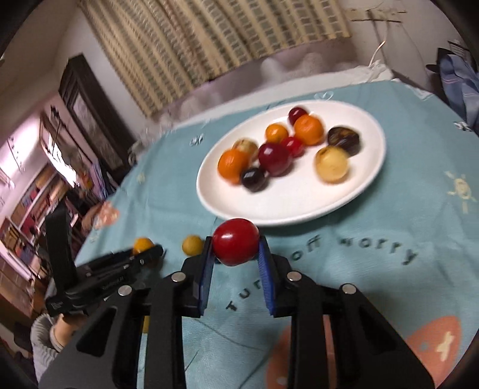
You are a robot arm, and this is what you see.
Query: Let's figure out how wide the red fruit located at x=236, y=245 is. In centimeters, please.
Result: 3.0 cm
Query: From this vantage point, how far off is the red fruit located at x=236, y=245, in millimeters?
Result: 109 mm
